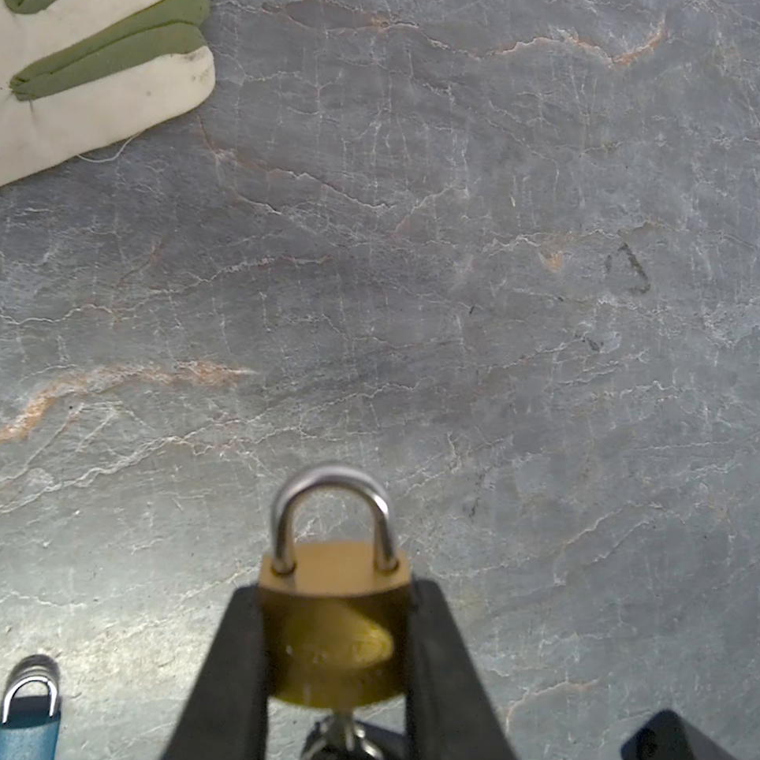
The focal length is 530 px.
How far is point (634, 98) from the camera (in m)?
0.399
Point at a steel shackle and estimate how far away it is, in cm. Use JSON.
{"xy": [348, 482], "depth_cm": 8.2}
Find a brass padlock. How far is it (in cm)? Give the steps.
Location: (332, 584)
Edge pixels: (258, 583), (409, 592)
Apparent size = √((409 - 258)² + (592 - 583)²) = 151 px
Actual size ≈ 2.4 cm
Distance = focal length · actual size / apparent size = 530 · 2.4 / 151 = 8.4 cm
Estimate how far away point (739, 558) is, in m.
0.433
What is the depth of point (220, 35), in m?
0.270
